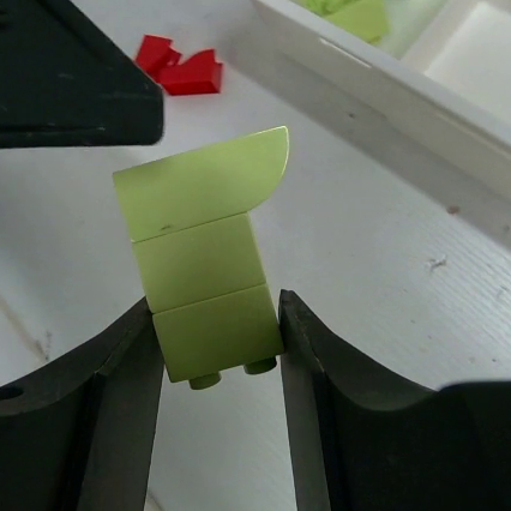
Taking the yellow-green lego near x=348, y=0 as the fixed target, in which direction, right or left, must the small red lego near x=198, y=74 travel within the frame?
right
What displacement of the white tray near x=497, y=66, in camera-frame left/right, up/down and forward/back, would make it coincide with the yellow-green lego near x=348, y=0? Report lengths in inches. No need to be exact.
3 inches to the left; 1 inch up; 0 inches forward
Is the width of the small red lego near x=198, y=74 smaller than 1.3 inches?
yes
